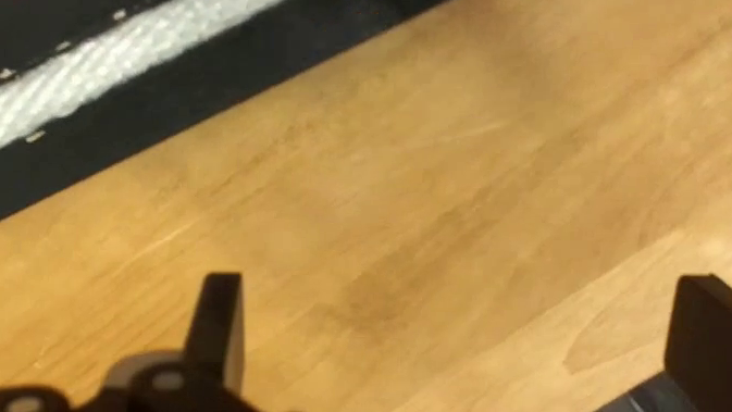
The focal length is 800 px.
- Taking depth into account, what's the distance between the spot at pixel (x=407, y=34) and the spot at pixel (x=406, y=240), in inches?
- Roughly 3.8 inches
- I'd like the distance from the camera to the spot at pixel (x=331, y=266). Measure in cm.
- Roughly 37.3 centimetres
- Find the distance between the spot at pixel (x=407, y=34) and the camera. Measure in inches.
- Roughly 13.0 inches
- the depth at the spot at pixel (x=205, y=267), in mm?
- Roughly 365 millimetres
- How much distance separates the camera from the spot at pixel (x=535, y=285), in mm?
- Roughly 392 millimetres
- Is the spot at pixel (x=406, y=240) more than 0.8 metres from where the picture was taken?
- No
